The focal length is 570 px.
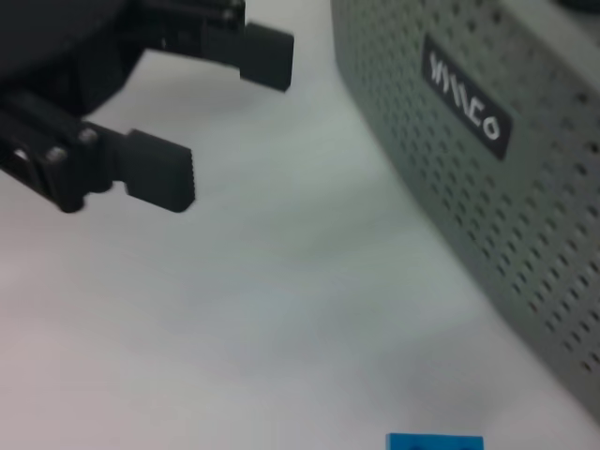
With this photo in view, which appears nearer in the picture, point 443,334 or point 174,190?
point 174,190

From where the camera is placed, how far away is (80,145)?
145 mm

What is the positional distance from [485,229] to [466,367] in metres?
0.068

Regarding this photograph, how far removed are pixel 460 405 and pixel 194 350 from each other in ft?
0.421

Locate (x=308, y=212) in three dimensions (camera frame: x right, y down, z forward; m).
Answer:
(0.002, -0.009, 0.317)

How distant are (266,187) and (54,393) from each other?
152 mm

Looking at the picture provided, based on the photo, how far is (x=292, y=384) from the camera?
268 millimetres

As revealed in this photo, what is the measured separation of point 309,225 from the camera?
313 mm

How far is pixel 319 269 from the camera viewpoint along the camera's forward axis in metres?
0.298

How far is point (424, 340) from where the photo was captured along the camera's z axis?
0.898ft

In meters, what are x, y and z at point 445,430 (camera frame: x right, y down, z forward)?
(0.062, 0.089, 0.252)

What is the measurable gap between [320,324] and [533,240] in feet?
0.373

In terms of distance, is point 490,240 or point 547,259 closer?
point 547,259

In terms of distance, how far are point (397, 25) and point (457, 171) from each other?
6.6 centimetres

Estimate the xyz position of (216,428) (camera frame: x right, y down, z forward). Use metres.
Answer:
(-0.041, 0.092, 0.261)

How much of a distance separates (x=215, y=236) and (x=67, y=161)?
0.172 meters

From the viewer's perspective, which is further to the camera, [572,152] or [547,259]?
[547,259]

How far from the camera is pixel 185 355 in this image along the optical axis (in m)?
0.280

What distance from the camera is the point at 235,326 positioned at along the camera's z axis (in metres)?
0.286

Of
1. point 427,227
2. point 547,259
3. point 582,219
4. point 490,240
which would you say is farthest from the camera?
point 427,227

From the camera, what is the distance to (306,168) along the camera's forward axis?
1.096ft

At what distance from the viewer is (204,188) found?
33.2cm

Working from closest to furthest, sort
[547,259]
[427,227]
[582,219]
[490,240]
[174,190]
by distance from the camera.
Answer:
1. [174,190]
2. [582,219]
3. [547,259]
4. [490,240]
5. [427,227]
